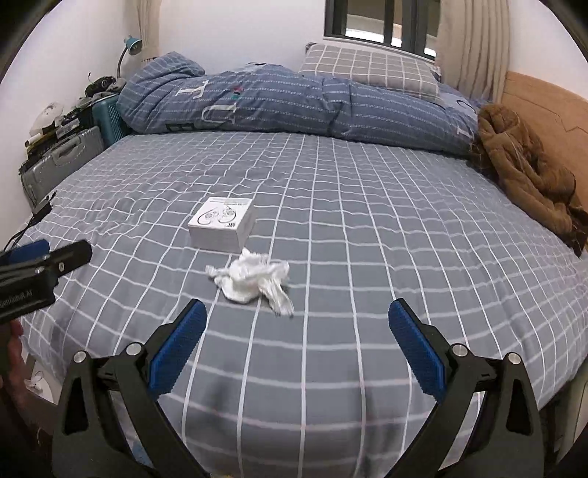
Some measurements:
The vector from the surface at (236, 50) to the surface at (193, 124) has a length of 58cm.
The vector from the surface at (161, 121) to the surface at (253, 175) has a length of 69cm.
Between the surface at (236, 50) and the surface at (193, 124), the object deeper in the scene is the surface at (236, 50).
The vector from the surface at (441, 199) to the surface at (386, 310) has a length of 35cm.
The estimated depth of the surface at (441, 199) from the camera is 43cm.
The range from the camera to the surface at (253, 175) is 46cm.
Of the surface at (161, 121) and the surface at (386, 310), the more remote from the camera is the surface at (161, 121).
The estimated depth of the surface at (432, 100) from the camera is 66cm.
